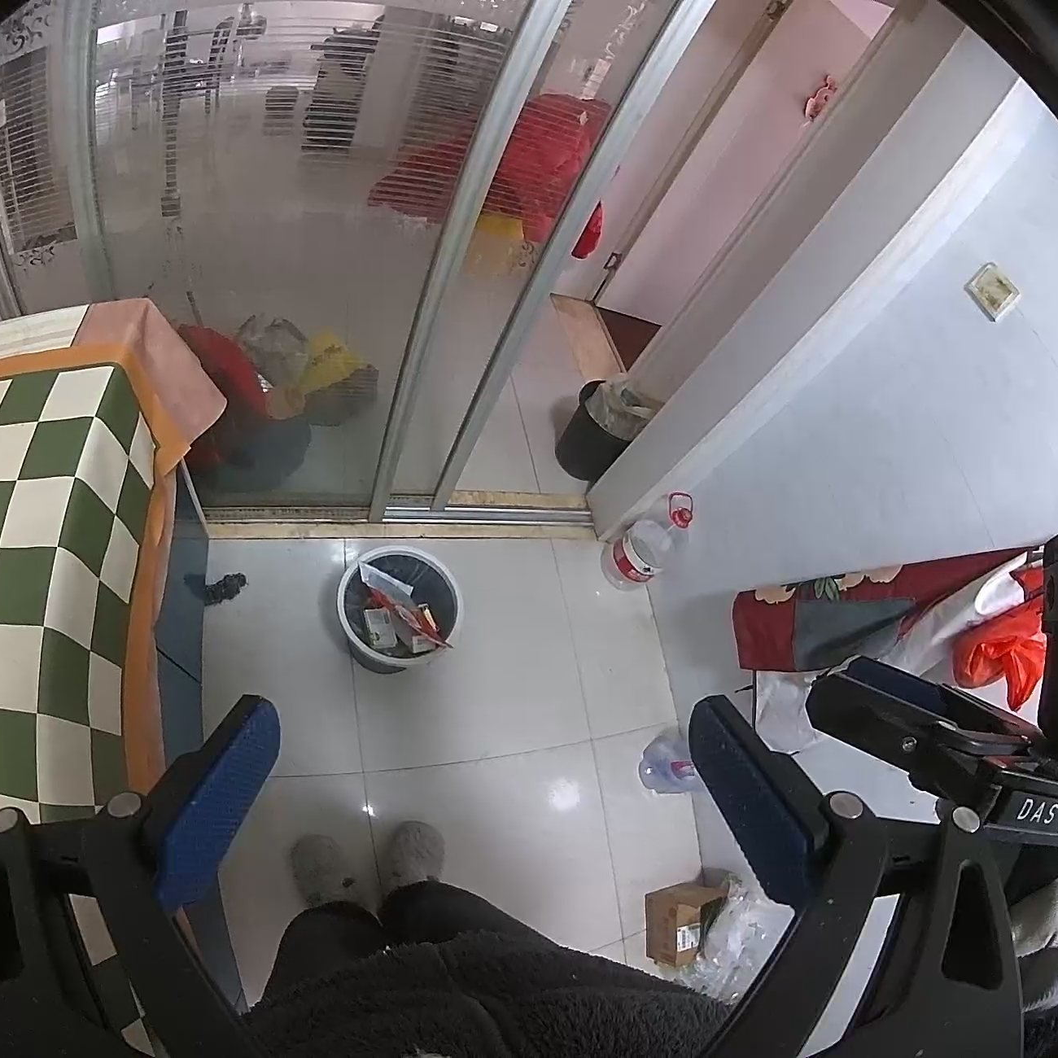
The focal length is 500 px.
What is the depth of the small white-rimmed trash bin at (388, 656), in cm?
100.0
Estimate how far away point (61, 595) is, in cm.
34.9
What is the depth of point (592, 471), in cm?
154.9
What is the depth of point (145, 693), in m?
0.459
